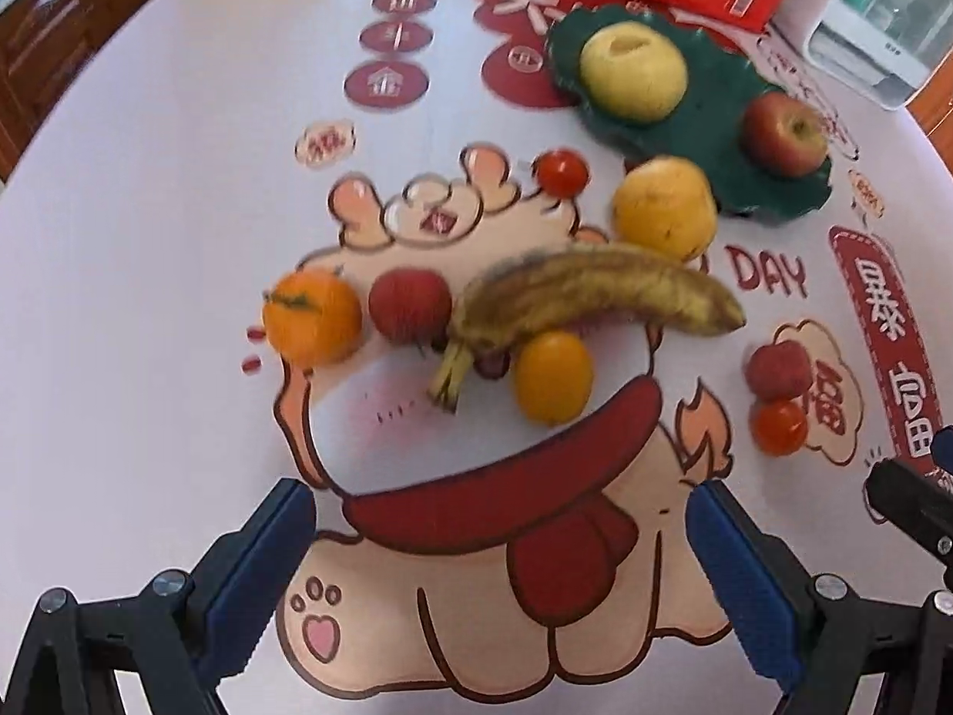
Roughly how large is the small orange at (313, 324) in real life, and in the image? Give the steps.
True size ≈ 3.7 cm
Opposite edges: (302, 270), (322, 365)
Apparent size = √((322 − 302)² + (365 − 270)²) = 97 px
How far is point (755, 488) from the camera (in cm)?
20.2
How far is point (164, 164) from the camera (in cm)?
22.0
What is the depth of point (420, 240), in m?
0.223
